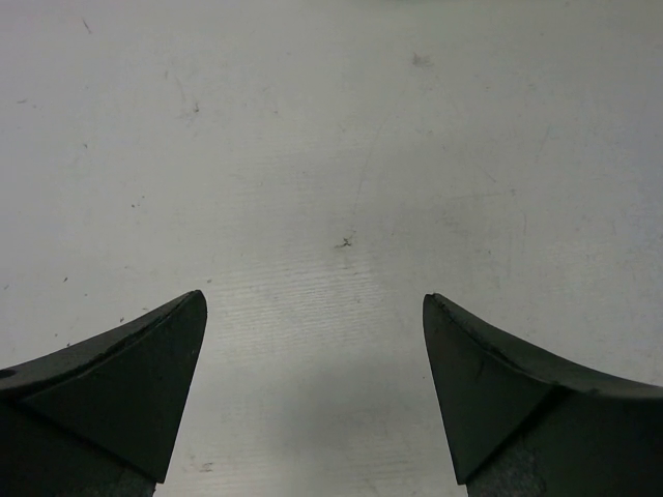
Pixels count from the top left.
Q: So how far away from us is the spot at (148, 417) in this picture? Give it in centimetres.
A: 10
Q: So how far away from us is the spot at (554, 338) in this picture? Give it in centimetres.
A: 29
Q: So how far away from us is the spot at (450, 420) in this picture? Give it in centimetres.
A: 12
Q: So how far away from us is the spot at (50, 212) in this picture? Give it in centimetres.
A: 32
